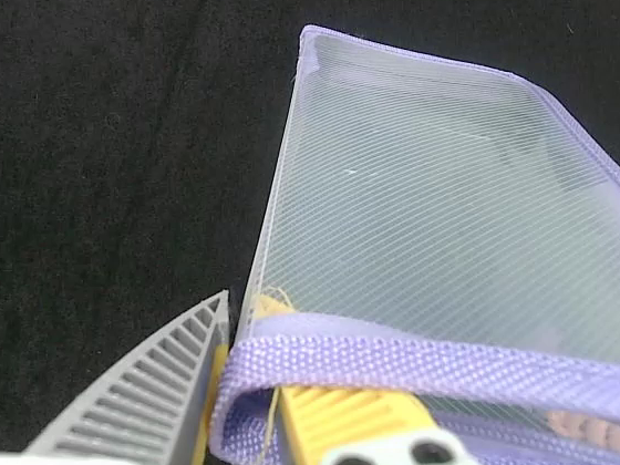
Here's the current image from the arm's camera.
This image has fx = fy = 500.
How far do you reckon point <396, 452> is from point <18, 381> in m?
0.200
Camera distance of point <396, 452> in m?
0.075
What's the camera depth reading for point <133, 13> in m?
0.234
